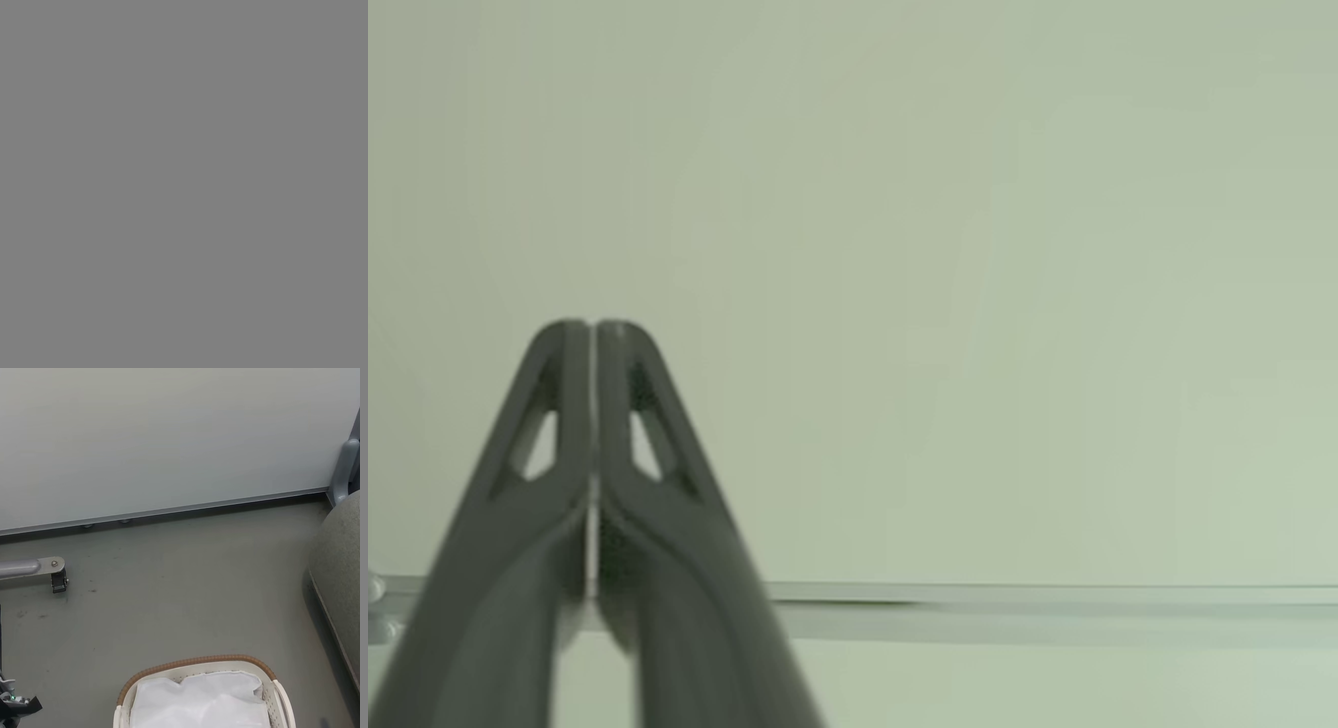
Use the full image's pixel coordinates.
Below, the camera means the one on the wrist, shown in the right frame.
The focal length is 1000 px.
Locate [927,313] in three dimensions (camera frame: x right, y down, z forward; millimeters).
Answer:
(48, -35, 720)

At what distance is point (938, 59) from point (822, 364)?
0.239 meters

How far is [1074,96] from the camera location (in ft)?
2.039

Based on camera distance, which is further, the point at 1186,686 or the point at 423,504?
the point at 1186,686

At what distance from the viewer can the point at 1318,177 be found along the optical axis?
68.1cm

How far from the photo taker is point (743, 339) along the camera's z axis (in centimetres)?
71.8

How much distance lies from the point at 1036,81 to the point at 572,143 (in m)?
0.274

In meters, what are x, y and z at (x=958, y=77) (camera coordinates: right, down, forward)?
(0.059, -0.167, 0.604)

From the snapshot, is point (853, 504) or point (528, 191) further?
point (853, 504)

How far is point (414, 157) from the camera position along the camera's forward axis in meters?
0.583

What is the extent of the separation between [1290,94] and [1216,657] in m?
0.539

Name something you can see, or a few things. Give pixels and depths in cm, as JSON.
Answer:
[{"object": "pale wall panel", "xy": [885, 4], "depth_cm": 56.9}]

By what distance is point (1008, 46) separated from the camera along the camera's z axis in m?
0.595

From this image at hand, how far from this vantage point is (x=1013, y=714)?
102.5cm

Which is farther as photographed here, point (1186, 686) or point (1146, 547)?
point (1186, 686)

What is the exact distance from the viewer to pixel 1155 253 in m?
0.704

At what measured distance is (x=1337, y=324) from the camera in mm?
760

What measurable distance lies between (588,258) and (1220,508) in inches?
21.06
